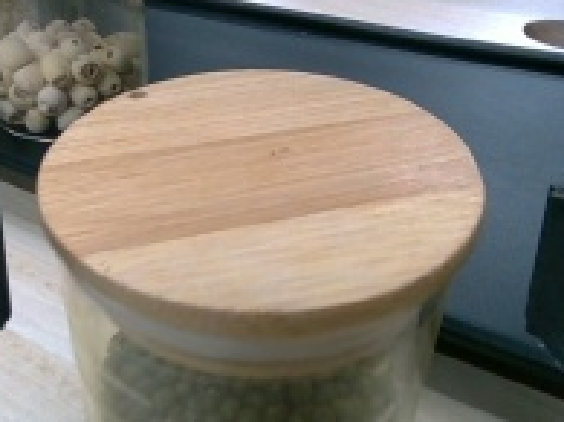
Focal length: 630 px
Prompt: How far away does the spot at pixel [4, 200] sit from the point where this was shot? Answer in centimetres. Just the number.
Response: 27.0

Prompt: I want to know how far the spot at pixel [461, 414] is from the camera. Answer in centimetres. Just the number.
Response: 20.0

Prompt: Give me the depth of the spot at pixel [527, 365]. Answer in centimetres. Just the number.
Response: 20.1

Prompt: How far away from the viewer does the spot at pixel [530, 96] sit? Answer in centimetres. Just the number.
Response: 35.6

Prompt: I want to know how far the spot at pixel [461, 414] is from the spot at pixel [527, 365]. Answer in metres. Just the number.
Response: 0.025

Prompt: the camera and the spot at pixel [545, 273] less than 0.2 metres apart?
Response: Yes

